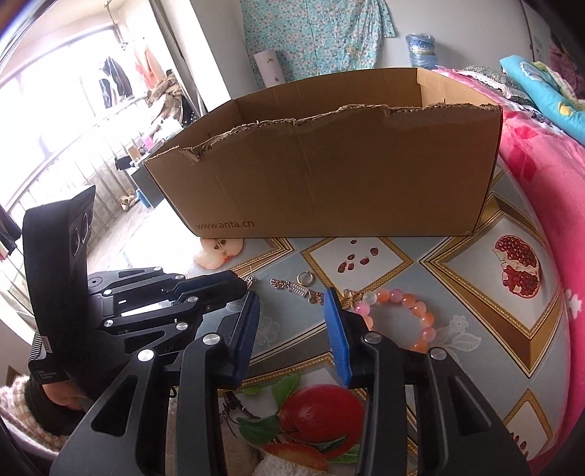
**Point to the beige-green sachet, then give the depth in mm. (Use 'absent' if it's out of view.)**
absent

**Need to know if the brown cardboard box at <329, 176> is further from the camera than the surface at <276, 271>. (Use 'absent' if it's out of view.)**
No.

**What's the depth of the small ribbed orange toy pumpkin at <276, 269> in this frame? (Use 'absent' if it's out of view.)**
absent

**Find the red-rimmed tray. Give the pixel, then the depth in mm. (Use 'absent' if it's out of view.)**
absent

